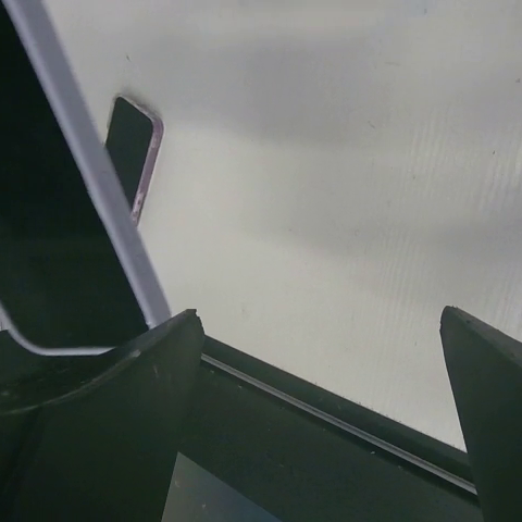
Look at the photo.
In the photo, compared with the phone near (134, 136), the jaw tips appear lower.
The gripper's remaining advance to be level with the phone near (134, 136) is 30 centimetres.
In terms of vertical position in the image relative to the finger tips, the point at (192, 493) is further down.
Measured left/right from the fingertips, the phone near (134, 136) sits 20 centimetres to the left.
